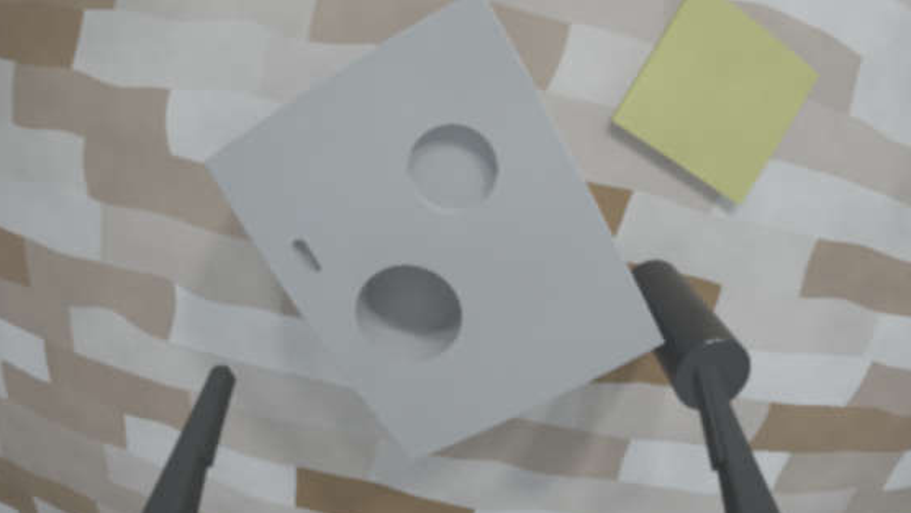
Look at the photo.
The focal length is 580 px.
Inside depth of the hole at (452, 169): 5 mm
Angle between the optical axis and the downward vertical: 20 deg
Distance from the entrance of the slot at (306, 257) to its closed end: 4 mm
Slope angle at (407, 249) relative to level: 0 deg
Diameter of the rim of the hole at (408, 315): 33 mm
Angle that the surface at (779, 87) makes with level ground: 0 deg
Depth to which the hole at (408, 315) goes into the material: 21 mm
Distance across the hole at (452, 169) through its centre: 26 mm
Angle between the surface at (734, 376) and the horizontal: 0 deg
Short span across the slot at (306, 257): 5 mm
